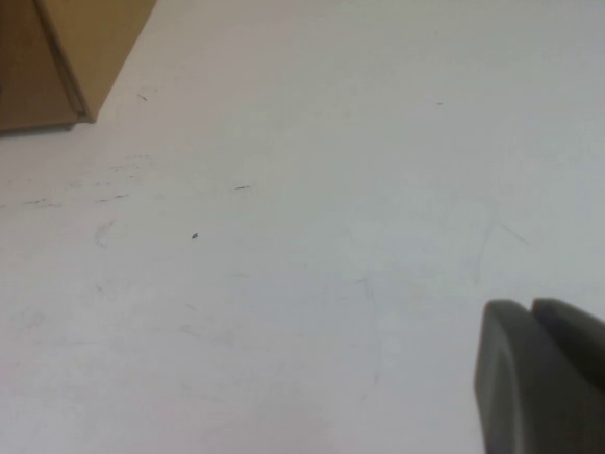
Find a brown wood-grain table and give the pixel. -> no brown wood-grain table in this image
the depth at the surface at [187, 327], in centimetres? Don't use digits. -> thirty centimetres
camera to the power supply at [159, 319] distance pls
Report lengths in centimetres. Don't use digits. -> no power supply in view
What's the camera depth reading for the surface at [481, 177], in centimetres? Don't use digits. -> thirty-six centimetres
